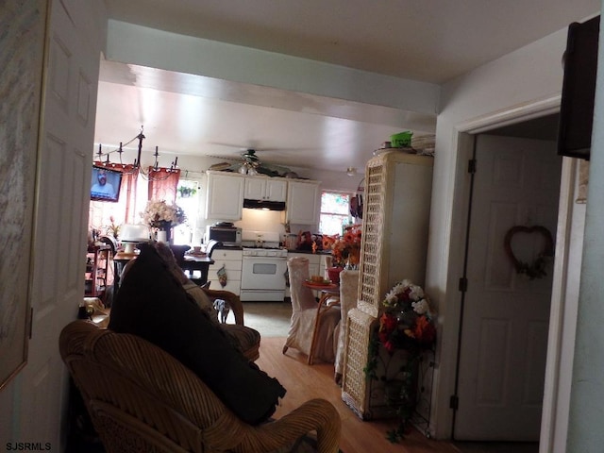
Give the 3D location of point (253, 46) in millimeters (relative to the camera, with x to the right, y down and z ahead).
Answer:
(-288, -1065, 2373)

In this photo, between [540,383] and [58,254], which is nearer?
[58,254]

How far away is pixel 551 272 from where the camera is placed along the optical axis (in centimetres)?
269

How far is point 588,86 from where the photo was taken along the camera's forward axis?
113 centimetres

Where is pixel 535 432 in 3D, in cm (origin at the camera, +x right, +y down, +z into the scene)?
(158, 139, 270)

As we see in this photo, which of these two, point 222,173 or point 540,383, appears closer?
point 540,383

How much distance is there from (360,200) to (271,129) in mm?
2454

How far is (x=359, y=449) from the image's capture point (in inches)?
96.1

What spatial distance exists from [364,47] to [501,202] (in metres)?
1.35

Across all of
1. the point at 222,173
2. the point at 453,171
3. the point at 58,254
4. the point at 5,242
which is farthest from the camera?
the point at 222,173

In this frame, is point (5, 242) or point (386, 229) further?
point (386, 229)

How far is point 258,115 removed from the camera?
4059mm

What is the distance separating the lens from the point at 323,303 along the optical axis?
13.1 ft

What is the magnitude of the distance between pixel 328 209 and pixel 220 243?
7.72 ft

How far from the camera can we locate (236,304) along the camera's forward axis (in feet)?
8.31

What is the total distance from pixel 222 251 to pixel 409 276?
405 centimetres

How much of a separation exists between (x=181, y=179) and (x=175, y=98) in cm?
317

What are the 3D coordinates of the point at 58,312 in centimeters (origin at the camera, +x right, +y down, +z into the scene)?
(-92, 33, 152)

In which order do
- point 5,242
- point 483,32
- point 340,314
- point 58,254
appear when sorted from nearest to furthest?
point 5,242, point 58,254, point 483,32, point 340,314

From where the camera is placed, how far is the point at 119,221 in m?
6.23

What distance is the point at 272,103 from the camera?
273 centimetres

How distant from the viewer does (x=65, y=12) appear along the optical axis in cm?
136

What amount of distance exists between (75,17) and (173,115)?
2832mm
